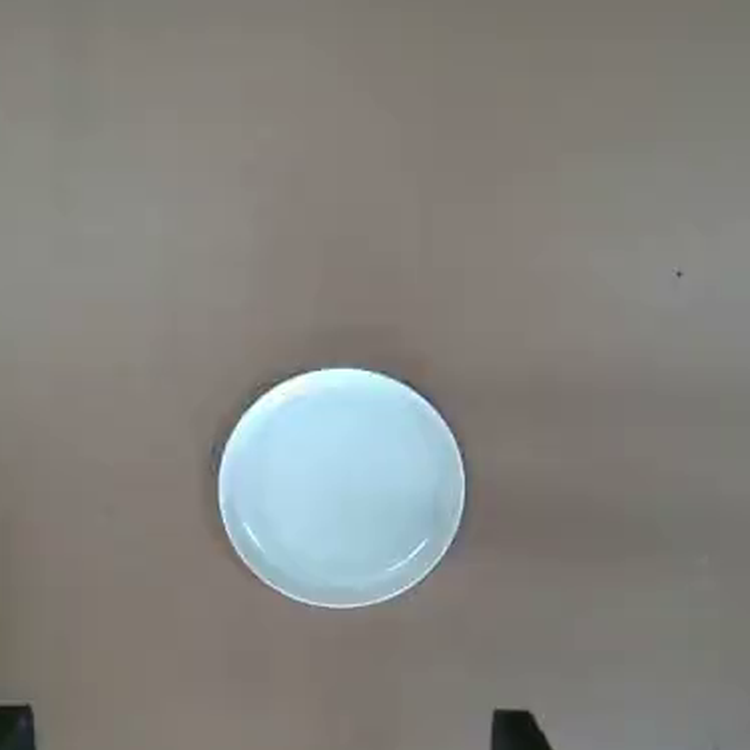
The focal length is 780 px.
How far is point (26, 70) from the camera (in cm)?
54.2
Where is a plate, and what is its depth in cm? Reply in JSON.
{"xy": [342, 467], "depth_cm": 58.8}
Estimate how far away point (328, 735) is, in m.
0.645
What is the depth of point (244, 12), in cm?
53.3
